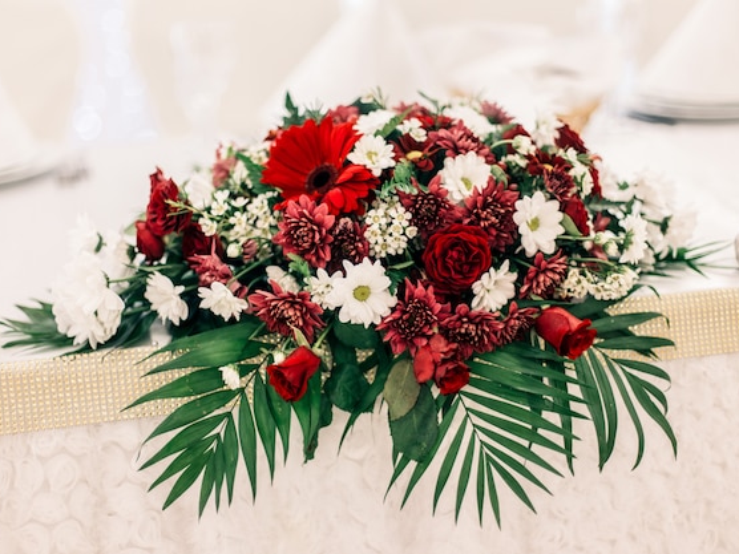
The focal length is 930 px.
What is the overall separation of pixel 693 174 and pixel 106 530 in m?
1.09

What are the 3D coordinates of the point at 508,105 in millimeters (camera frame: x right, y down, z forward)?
(245, -302, 1639)

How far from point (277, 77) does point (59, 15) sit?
58cm

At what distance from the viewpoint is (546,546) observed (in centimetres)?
102

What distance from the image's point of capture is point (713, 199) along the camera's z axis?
4.63 ft

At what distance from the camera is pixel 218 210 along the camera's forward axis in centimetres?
93

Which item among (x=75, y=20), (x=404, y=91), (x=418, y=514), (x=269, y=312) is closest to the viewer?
(x=269, y=312)

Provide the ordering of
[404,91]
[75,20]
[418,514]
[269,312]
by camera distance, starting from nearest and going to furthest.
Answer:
[269,312] < [418,514] < [404,91] < [75,20]

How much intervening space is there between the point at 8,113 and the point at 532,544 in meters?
1.08

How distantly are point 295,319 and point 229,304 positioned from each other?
77 millimetres

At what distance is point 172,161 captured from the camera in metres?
1.70

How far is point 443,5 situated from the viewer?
8.74 feet

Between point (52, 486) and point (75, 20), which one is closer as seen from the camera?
point (52, 486)

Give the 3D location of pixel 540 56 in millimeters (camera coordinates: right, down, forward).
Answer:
(358, -462, 1947)

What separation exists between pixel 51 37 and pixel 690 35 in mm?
1525

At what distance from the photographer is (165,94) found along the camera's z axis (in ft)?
8.42

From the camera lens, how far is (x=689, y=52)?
190 cm

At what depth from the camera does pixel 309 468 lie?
0.95 m

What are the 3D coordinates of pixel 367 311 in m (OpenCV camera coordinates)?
(0.00, 0.03, 0.83)

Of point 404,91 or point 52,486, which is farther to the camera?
point 404,91

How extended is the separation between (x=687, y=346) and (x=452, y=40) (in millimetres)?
1408

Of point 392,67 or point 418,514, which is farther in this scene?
point 392,67

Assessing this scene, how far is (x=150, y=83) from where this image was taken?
2544mm
